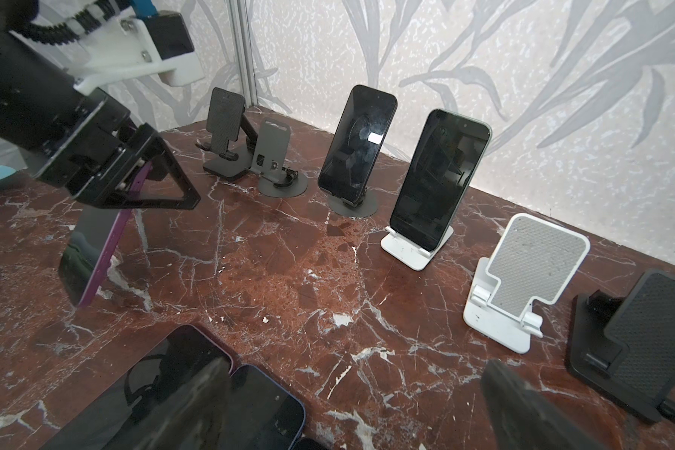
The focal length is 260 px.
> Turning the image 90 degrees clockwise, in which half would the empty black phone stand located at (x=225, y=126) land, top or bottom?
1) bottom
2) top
2
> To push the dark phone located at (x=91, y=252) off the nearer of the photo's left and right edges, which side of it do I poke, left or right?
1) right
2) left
1
